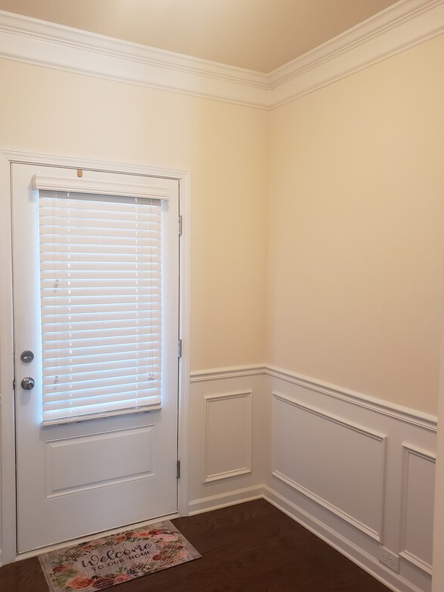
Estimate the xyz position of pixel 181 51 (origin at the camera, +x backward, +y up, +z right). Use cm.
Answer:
(-283, 144, -24)

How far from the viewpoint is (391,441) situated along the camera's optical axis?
240cm

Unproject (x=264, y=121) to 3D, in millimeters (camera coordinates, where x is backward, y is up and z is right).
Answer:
(-3288, 1200, 295)

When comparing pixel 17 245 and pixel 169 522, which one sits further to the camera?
pixel 169 522

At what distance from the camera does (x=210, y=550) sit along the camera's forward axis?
273 cm

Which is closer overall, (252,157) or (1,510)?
(1,510)

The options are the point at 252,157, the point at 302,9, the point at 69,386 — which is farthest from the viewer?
the point at 252,157

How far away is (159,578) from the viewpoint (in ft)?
8.12

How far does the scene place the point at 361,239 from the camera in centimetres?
257

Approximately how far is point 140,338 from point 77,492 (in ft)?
3.11

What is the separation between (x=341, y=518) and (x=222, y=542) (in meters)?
0.70

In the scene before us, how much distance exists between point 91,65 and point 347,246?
175cm

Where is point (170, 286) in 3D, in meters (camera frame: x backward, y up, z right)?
(-3.00, 0.06, -0.32)

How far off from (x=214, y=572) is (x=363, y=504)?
864 mm

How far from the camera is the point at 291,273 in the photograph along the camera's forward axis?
3121 millimetres

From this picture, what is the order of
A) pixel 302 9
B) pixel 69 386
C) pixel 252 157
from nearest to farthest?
pixel 302 9 → pixel 69 386 → pixel 252 157

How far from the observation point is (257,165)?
3.27 m

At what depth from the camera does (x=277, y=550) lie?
2725 mm

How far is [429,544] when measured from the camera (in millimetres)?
2182

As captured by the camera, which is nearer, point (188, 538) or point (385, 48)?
point (385, 48)

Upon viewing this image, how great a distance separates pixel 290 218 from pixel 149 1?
1466 millimetres

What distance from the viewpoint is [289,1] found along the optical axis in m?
2.24

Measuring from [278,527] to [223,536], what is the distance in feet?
1.17
